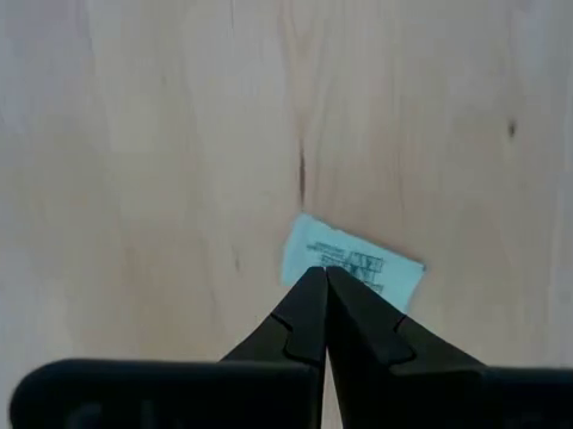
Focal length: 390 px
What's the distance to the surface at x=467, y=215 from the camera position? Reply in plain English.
Depth: 17.2 cm.

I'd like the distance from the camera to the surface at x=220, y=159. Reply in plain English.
About 19.0 cm from the camera.

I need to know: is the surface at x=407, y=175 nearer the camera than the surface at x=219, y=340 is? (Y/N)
Y

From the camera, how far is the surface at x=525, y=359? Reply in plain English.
The depth is 17.5 cm.

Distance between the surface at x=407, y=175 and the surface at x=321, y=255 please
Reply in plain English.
It's about 5.4 cm.

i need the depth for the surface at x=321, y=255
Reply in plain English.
About 18.6 cm.

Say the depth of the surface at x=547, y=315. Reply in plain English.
Close to 17.1 cm.

